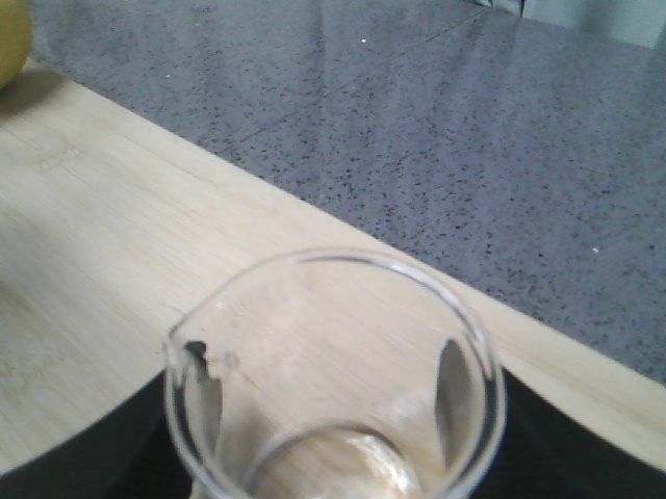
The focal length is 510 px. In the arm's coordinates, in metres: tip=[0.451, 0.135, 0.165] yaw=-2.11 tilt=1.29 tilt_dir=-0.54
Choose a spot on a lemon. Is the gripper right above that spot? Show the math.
Lemon: at (11, 43)
Going straight down, the gripper lands at: (339, 429)
Error right in the picture ~ -0.154 m
Error up in the picture ~ 0.182 m
Picture right, in the arm's axes = (cos(yaw), sin(yaw)) = (cos(-2.11), sin(-2.11)) = (-0.513, -0.858)
Picture up, in the arm's axes = (-sin(yaw), cos(yaw)) = (0.858, -0.513)
Move = error right * picture right + error up * picture up = -0.154 * (-0.513, -0.858) + 0.182 * (0.858, -0.513) = (0.235, 0.039) m
New position = tip + move = (0.451, 0.135) + (0.235, 0.039) = (0.686, 0.174) m
Distance to move = sqrt(0.235**2 + 0.039**2) = 0.238 m
Lined up (within 0.02 m)? 0.238 >= 0.02, so no
